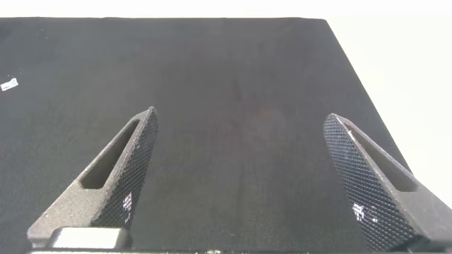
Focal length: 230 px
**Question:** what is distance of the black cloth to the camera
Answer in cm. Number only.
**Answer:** 33.3

